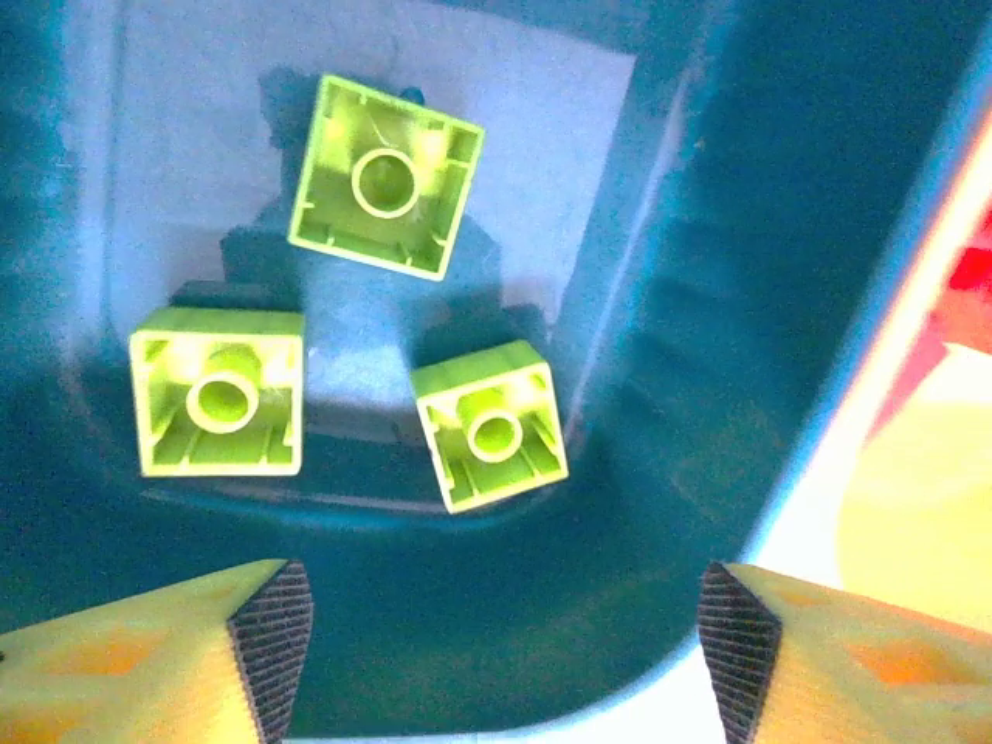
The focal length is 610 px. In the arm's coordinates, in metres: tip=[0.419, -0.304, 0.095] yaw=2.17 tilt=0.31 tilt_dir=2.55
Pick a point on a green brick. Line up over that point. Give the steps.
Green brick: at (487, 409)
Where the gripper would land: (437, 436)
Gap right in the image ~ 0.011 m
Gap up in the image ~ 0.006 m
Image right, in the arm's axes = (cos(yaw), sin(yaw)) = (cos(2.17), sin(2.17)) = (-0.564, 0.826)
Image up, in the arm's axes = (-sin(yaw), cos(yaw)) = (-0.826, -0.564)
Move = gap right * image right + gap up * image up = 0.011 * (-0.564, 0.826) + 0.006 * (-0.826, -0.564) = (-0.011, 0.006) m
Target = tip + move = (0.419, -0.304) + (-0.011, 0.006) = (0.408, -0.298) m
Distance to move = sqrt((-0.011)**2 + 0.006**2) = 0.013 m
Lined up to begin with (within 0.02 m)? 0.013 < 0.02, so yes
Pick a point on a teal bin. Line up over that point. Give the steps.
Teal bin: at (698, 171)
Where the gripper would land: (437, 436)
Gap right in the image ~ 0.069 m
Gap up in the image ~ 0.058 m
Image right, in the arm's axes = (cos(yaw), sin(yaw)) = (cos(2.17), sin(2.17)) = (-0.564, 0.826)
Image up, in the arm's axes = (-sin(yaw), cos(yaw)) = (-0.826, -0.564)
Move = gap right * image right + gap up * image up = 0.069 * (-0.564, 0.826) + 0.058 * (-0.826, -0.564) = (-0.087, 0.024) m
Target = tip + move = (0.419, -0.304) + (-0.087, 0.024) = (0.332, -0.280) m
Distance to move = sqrt((-0.087)**2 + 0.024**2) = 0.090 m
Lined up to begin with (within 0.02 m)? 0.090 >= 0.02, so no
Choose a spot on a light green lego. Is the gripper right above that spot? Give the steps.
Light green lego: at (391, 163)
Where the gripper would land: (437, 436)
Gap right in the image ~ -0.007 m
Gap up in the image ~ 0.062 m
Image right, in the arm's axes = (cos(yaw), sin(yaw)) = (cos(2.17), sin(2.17)) = (-0.564, 0.826)
Image up, in the arm's axes = (-sin(yaw), cos(yaw)) = (-0.826, -0.564)
Move = gap right * image right + gap up * image up = -0.007 * (-0.564, 0.826) + 0.062 * (-0.826, -0.564) = (-0.047, -0.041) m
Target = tip + move = (0.419, -0.304) + (-0.047, -0.041) = (0.372, -0.345) m
Distance to move = sqrt((-0.047)**2 + (-0.041)**2) = 0.062 m
Lined up (within 0.02 m)? 0.062 >= 0.02, so no
